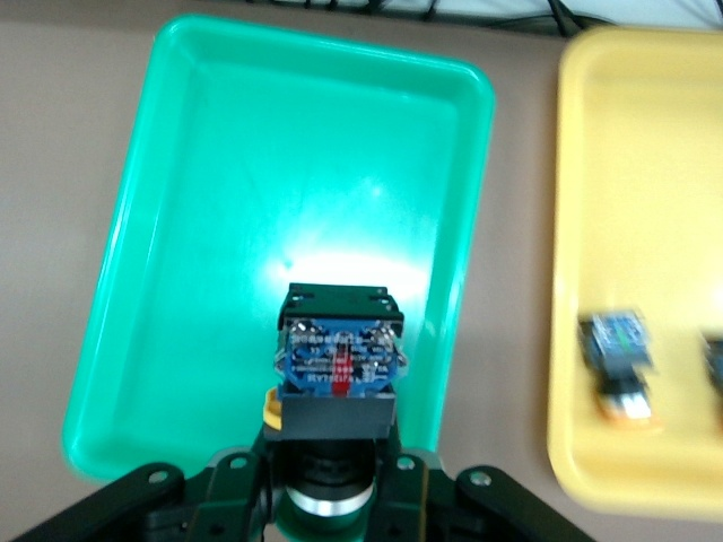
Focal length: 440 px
Operator: Which would the camera see as farther away: the button at (339, 361) or point (652, 212)?
Robot: Point (652, 212)
Operator: Compute the depth of point (704, 390) in camera coordinates. A rough figure will do.
Robot: Approx. 0.32 meters
Operator: Tell me the distance from the camera to point (154, 122). A rough figure will do.
Robot: Approx. 0.32 meters
Operator: Can you measure the button at (339, 361) to point (154, 122)? A rough figure will do.
Robot: Approx. 0.28 meters
Operator: What's the range from the camera to point (617, 174)? A rough figure will do.
Robot: Approx. 0.33 meters
